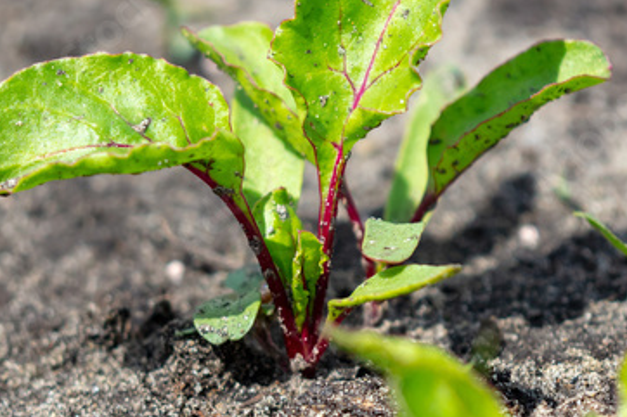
line length the red stem at (326, 269) to the young leaf at (369, 25) ... 5 cm
the young leaf at (369, 25) camera distance ... 22 cm
depth of the red stem at (326, 269) ... 22 cm
